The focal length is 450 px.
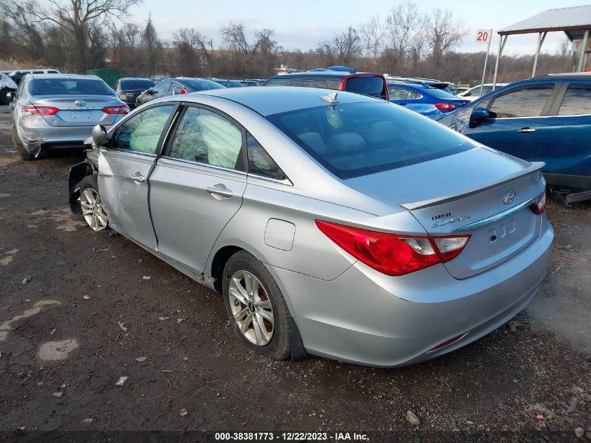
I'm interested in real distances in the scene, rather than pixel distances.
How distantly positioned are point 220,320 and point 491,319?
188cm

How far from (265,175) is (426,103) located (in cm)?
890

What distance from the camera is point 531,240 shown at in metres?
2.68

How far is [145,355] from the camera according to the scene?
2.95m

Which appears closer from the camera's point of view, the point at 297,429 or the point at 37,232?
the point at 297,429

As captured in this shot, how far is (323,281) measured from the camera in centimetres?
227

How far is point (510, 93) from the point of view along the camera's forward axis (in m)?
6.19

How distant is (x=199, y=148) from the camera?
128 inches

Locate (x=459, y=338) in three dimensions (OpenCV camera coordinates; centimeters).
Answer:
(83, 59, 229)

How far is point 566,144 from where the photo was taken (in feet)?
17.9

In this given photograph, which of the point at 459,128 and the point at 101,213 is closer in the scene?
the point at 101,213

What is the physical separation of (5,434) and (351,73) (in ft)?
26.0

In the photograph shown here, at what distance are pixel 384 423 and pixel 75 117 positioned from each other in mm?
7800

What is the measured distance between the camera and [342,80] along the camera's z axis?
8352 mm

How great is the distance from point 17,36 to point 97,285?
209 feet

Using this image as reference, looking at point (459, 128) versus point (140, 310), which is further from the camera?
point (459, 128)

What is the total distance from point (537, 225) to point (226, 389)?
6.91 ft

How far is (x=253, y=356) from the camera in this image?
9.53ft

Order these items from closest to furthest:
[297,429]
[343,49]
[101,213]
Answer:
[297,429] → [101,213] → [343,49]

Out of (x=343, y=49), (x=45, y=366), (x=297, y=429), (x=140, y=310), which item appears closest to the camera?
(x=297, y=429)

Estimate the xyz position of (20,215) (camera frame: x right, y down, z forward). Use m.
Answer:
(-3.53, -0.07, 5.80)

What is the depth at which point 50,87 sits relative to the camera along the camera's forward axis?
8.67 metres

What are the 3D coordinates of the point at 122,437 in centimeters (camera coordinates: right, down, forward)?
(-88, 109, 229)
